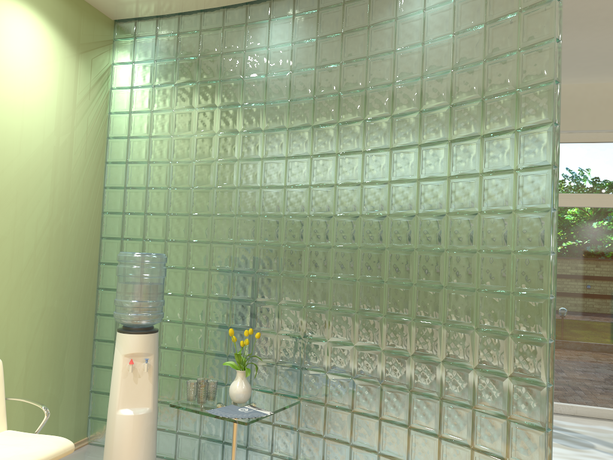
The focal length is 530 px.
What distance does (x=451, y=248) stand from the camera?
2856mm

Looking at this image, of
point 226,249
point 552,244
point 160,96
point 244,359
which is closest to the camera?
point 552,244

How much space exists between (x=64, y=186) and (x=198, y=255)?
1067mm

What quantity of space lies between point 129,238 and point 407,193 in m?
2.23

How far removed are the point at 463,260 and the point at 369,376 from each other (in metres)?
0.92

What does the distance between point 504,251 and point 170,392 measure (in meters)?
2.61

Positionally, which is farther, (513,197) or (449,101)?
(449,101)

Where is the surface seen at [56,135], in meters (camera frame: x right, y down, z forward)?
(-1.75, -0.66, 3.71)

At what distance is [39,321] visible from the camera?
362cm

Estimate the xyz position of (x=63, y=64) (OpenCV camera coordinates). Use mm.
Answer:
(-1719, -1170, 3751)

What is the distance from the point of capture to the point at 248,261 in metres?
3.72

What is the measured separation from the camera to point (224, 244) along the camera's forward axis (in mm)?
3814

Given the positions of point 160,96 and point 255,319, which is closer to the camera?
point 255,319

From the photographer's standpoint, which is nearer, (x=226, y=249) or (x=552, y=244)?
(x=552, y=244)

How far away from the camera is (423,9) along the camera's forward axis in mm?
3096

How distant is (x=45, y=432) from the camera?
370 cm

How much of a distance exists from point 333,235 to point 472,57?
4.32 ft

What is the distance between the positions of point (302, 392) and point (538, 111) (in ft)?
7.13

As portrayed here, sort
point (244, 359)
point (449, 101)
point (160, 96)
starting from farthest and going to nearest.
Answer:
point (160, 96)
point (244, 359)
point (449, 101)

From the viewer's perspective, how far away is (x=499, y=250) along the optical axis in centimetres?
264

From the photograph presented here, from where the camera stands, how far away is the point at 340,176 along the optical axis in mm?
3400

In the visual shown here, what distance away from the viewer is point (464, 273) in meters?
2.79

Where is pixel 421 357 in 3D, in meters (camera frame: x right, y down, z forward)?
(0.64, 0.71, 2.95)
